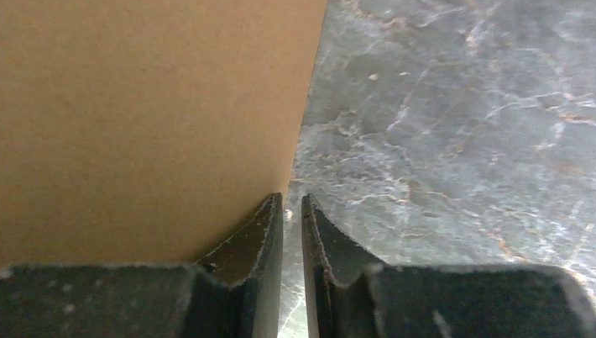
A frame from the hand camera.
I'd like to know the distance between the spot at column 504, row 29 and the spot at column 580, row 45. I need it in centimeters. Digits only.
2.5
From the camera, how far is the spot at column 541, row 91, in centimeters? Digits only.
13.0
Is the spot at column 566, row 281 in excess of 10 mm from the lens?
Yes.
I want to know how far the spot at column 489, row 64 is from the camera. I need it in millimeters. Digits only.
135
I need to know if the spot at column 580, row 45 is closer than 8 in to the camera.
Yes.
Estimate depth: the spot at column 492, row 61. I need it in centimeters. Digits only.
13.5
